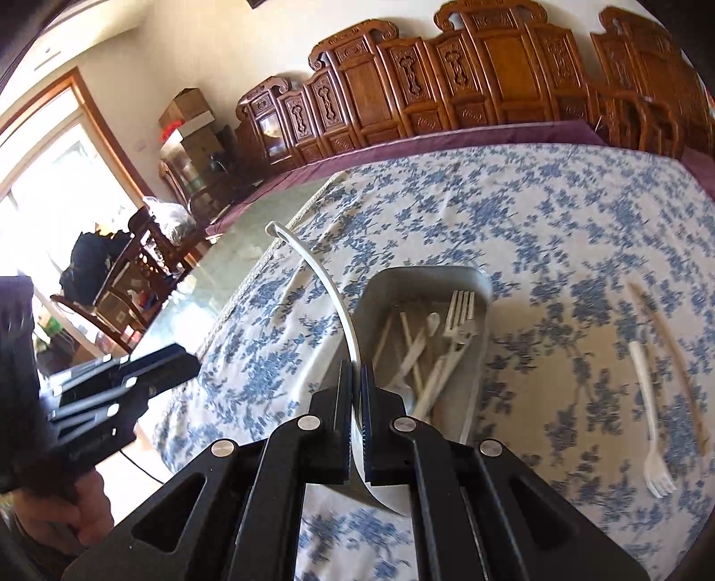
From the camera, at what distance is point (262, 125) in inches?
57.79

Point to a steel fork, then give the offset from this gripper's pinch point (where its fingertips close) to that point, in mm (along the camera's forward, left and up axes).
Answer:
(460,317), offset (124, -101, 21)

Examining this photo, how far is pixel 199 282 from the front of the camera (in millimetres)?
651

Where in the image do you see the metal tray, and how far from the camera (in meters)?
(483, 286), 0.233 meters

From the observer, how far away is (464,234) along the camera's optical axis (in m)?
0.343

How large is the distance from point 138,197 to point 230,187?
2.900 ft

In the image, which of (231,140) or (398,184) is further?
(231,140)

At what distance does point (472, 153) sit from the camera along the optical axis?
51.6 centimetres

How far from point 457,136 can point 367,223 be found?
2.653ft

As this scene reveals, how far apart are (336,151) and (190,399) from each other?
4.692 feet

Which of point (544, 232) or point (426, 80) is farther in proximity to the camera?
point (426, 80)

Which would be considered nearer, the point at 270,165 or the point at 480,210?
the point at 480,210

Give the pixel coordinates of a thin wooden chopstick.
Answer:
[670, 340]

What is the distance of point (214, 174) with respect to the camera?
1581mm

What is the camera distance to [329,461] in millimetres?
67

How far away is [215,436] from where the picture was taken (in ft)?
0.945

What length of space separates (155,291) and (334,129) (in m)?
1.226

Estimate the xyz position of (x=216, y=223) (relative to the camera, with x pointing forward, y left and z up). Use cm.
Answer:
(141.9, 81.2, 45.6)

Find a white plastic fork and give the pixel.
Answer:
[648,402]

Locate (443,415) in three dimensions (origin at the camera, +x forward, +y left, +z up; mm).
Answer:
(210, -73, -96)

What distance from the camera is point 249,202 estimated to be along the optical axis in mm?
1436
